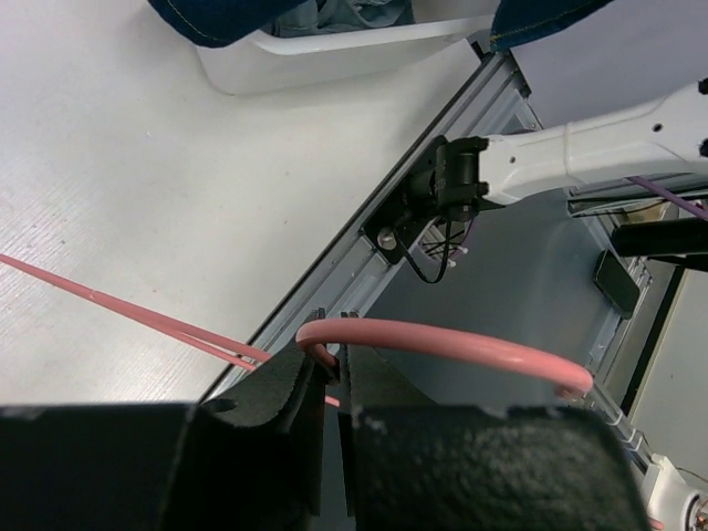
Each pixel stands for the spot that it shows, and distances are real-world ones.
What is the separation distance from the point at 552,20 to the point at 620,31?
34.4cm

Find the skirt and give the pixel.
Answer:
(211, 17)

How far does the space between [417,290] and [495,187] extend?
7.87 inches

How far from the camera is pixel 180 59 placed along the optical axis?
1.474 feet

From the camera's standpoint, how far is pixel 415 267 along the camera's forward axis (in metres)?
0.557

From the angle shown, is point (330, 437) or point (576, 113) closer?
point (330, 437)

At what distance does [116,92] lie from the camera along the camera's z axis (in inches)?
16.49

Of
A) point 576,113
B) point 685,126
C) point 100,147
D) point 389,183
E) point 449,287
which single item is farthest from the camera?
point 576,113

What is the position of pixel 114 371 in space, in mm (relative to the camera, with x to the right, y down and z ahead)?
(-225, 96, 410)

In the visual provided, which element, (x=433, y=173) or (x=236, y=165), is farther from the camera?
(x=433, y=173)

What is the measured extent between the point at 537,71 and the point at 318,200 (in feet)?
1.446

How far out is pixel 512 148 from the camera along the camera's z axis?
16.84 inches

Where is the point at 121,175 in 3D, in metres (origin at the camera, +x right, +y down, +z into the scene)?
(-0.224, -0.092, 0.419)

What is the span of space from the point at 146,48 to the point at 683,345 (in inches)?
108.07

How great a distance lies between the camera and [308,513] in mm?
76

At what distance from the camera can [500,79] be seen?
0.695 m

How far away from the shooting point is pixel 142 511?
0.029 meters

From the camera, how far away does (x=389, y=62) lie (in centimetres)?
50.3

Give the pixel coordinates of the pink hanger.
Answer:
(443, 337)
